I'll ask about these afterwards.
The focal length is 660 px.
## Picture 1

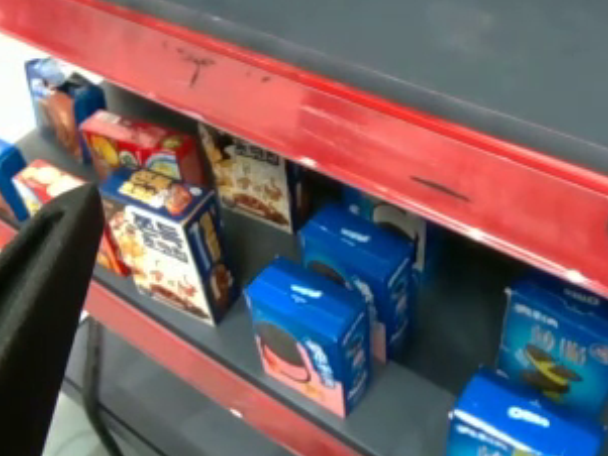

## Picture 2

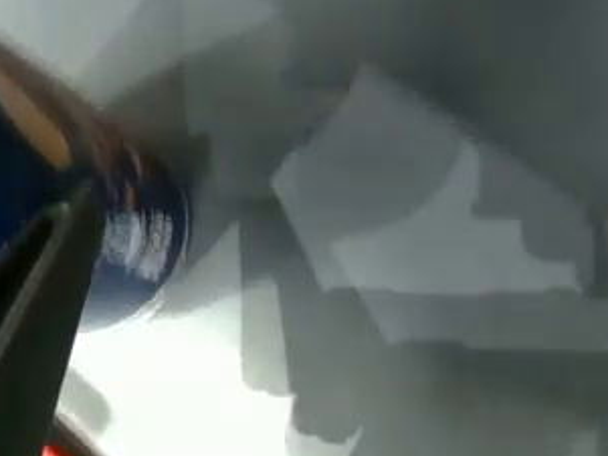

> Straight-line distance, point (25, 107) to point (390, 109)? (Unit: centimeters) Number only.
12.5
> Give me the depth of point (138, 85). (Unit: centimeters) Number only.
23.3
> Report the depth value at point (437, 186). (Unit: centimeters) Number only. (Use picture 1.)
27.1
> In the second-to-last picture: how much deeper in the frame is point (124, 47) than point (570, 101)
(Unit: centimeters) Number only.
9.9
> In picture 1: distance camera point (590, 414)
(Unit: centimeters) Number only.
53.9
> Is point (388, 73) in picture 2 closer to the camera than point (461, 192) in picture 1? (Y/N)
Y.
